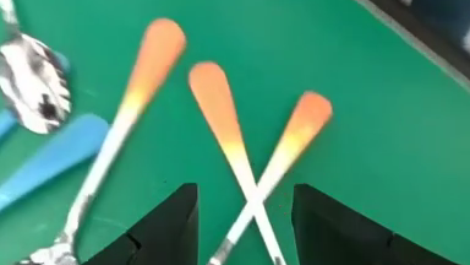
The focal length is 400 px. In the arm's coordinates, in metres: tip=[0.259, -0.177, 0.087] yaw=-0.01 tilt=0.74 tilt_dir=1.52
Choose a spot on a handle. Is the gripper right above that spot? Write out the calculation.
Handle: at (74, 145)
Going straight down, the gripper lands at: (224, 241)
Error right in the picture ≈ -0.076 m
Error up in the picture ≈ 0.046 m
Picture right, in the arm's axes = (cos(yaw), sin(yaw)) = (cos(-0.01), sin(-0.01)) = (1.000, -0.010)
Picture up, in the arm's axes = (-sin(yaw), cos(yaw)) = (0.010, 1.000)
Move = error right × picture right + error up × picture up = -0.076 × (1.000, -0.010) + 0.046 × (0.010, 1.000) = (-0.076, 0.047) m
Goal = tip + move = (0.259, -0.177) + (-0.076, 0.047) = (0.183, -0.130) m
Distance to move = √((-0.076)² + 0.047²) = 0.089 m
Lined up (within 0.02 m)? 0.089 ≥ 0.02, so no
